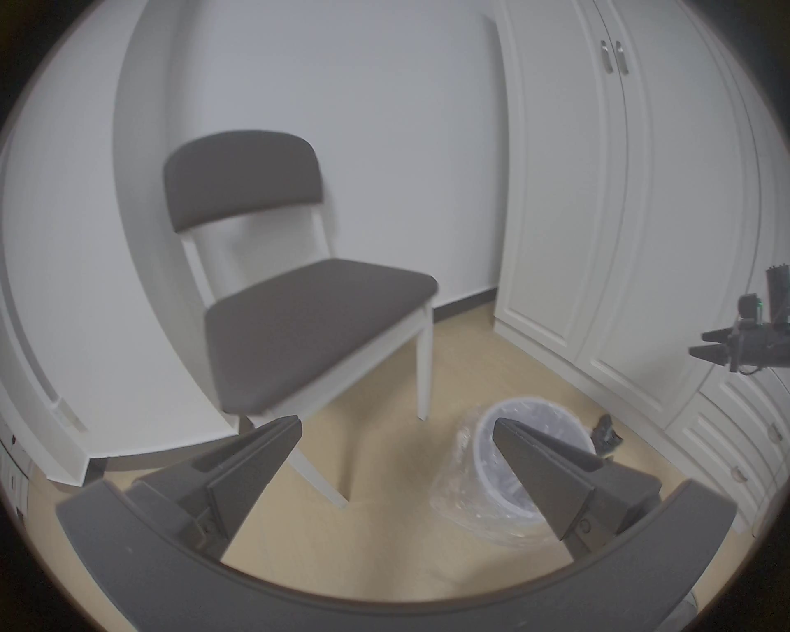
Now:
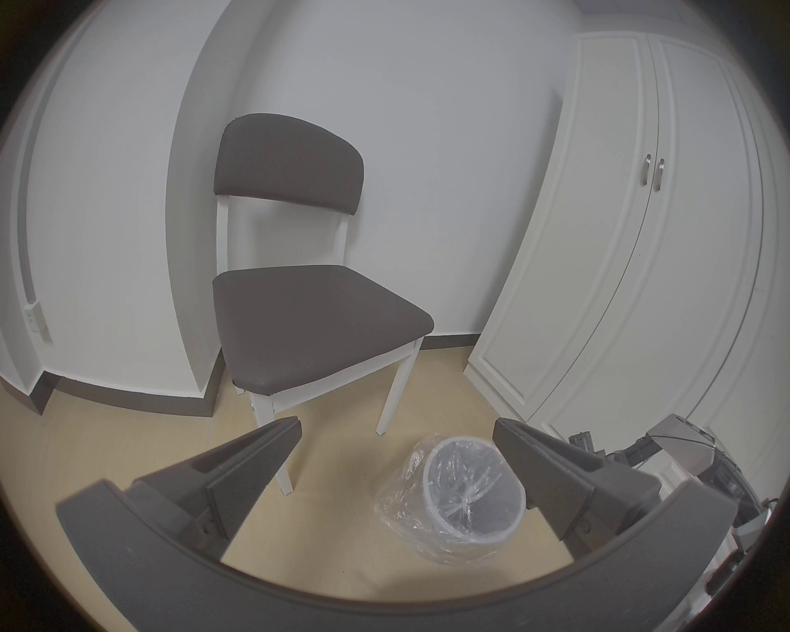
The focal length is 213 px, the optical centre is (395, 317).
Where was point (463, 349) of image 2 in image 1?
[486, 307]
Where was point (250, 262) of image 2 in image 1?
[239, 285]
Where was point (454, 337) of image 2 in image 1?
[474, 297]
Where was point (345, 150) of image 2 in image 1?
[289, 143]
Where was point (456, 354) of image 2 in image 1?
[481, 313]
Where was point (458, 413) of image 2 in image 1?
[499, 374]
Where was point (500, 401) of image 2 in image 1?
[540, 349]
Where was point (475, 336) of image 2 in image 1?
[494, 289]
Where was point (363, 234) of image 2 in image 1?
[341, 221]
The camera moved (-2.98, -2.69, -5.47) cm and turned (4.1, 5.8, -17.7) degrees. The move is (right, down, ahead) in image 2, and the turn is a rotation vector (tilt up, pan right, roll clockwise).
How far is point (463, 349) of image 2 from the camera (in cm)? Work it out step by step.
Match in image 1: (486, 307)
Lens distortion: small
With the camera's turn undone = (486, 307) rotated by (-4.1, -5.8, 17.7) degrees = (459, 346)
Parallax in x = 459 − 463 = -4 px, too small to triangulate
Estimated depth ≈ 127.3 cm
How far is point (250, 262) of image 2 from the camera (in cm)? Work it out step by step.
Match in image 1: (239, 285)
Lens distortion: too large to triangulate
Estimated depth ≈ 59.4 cm
